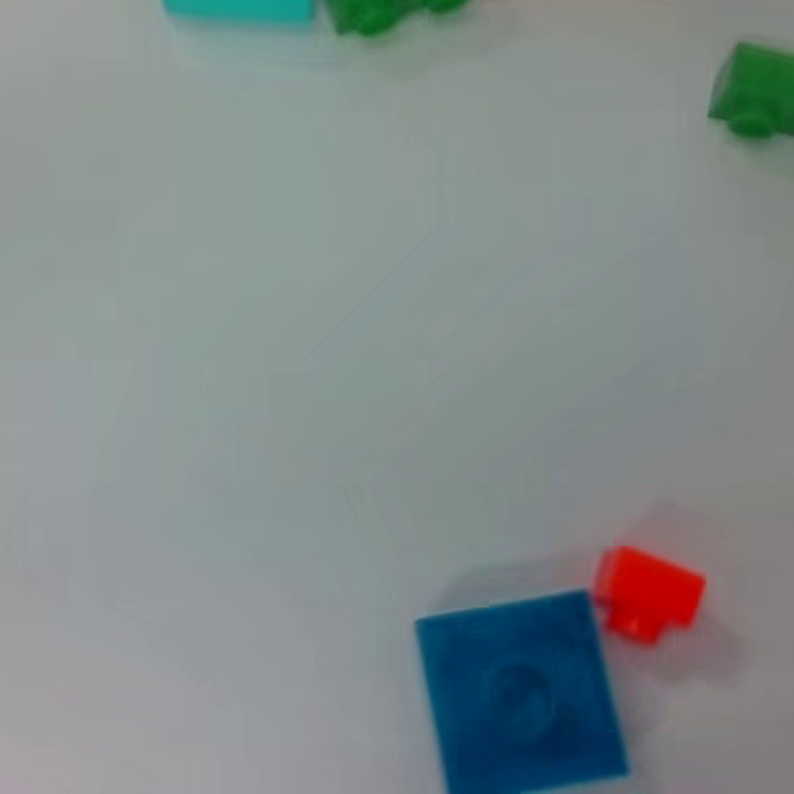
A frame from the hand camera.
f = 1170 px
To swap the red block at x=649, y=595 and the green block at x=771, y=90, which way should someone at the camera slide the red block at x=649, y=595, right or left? Right
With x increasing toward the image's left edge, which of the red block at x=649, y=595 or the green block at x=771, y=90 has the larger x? The red block
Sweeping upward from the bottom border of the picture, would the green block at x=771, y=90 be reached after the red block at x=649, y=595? Yes
